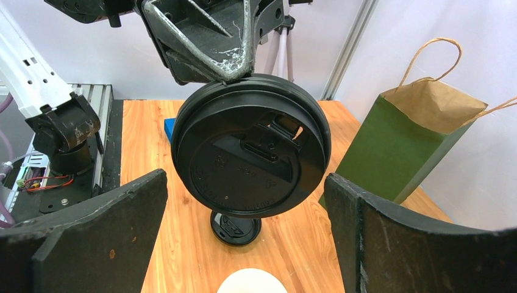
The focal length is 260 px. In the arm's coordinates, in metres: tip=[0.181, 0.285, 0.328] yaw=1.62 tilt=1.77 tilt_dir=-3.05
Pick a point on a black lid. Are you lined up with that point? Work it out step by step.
Black lid: pixel (250, 152)
Going straight down, the gripper lands at: (245, 176)
Error right in the picture ≈ -0.001 m
Error up in the picture ≈ -0.005 m (measured parallel to the ground, though from here the point appears above the landing spot)
Picture right, in the arm's axes = (cos(yaw), sin(yaw)) = (cos(1.62), sin(1.62)) = (-0.049, 0.999)
Picture up, in the arm's axes = (-sin(yaw), cos(yaw)) = (-0.999, -0.049)
Move = error right × picture right + error up × picture up = -0.001 × (-0.049, 0.999) + (-0.005) × (-0.999, -0.049) = (0.005, -0.001) m
New position = tip + move = (0.181, 0.285) + (0.005, -0.001) = (0.186, 0.284) m
Distance to move = √(0.005² + (-0.001)²) = 0.005 m
Lined up (within 0.02 m)? 0.005 < 0.02, so yes
